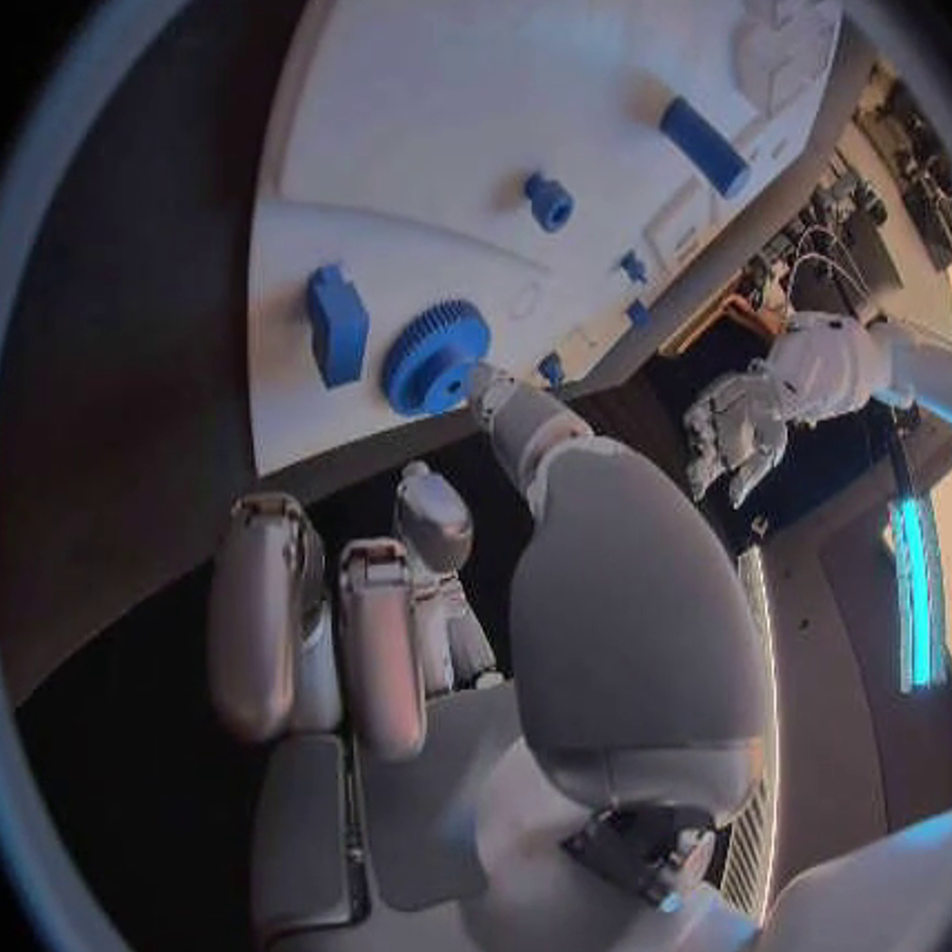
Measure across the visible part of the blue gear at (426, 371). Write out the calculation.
Real span ≈ 5.5 cm
Edges: (391, 407), (481, 317)
Apparent span = √((481 − 391)² + (407 − 317)²) = 127 px
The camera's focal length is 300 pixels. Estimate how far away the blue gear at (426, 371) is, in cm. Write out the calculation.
Depth = focal length × real span / apparent span = 300 × 5.5 / 127 = 13.0 cm
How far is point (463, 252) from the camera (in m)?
0.105
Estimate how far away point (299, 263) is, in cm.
6.4
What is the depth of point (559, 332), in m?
0.232
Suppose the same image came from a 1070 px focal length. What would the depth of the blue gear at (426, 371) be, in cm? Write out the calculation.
Depth = focal length × real span / apparent span = 1070 × 5.5 / 127 = 46.3 cm
